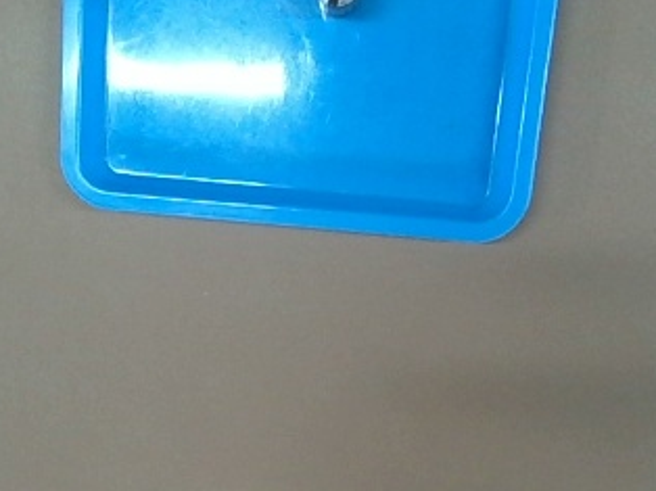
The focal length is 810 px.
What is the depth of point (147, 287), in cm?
61.9
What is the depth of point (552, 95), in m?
0.58
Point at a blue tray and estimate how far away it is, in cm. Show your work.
Position in the image: (228, 101)
Edge pixels: (66, 4), (551, 42)
Apparent size = sqrt((551 - 66)^2 + (42 - 4)^2) = 486 px
Real size ≈ 33.2 cm
Depth = focal length * real size / apparent size = 810 * 33.2 / 486 = 55.3 cm
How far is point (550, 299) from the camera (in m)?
0.61
